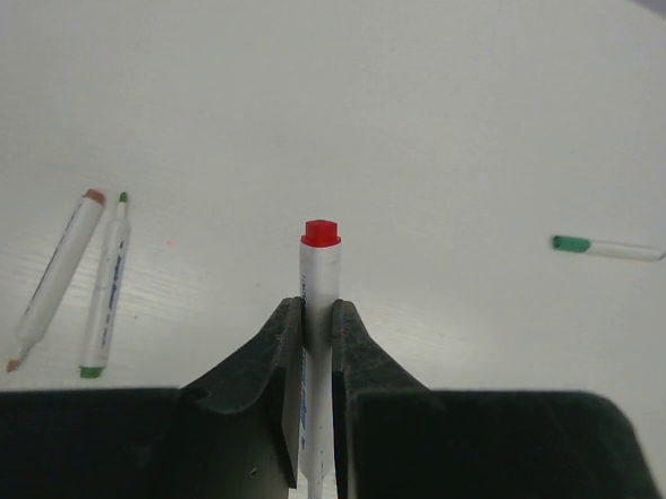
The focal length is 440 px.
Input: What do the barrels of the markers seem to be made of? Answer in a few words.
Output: White plastic
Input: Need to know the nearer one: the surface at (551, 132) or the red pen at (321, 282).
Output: red pen at (321, 282)
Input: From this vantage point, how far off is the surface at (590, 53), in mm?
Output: 425
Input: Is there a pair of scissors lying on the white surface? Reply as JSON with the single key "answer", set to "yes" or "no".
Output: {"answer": "no"}
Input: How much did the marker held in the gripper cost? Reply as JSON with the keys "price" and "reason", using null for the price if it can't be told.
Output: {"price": null, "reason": "The photo doesn't show what the marker cost."}
